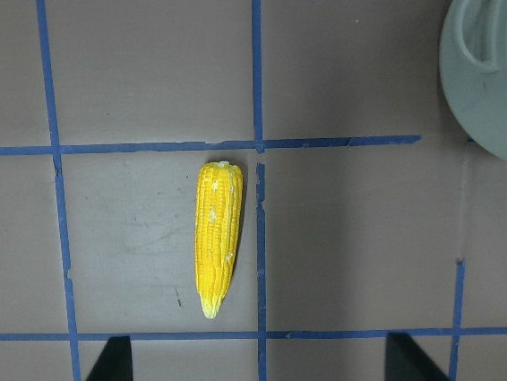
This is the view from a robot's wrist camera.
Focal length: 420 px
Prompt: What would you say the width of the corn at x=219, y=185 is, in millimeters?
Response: 47

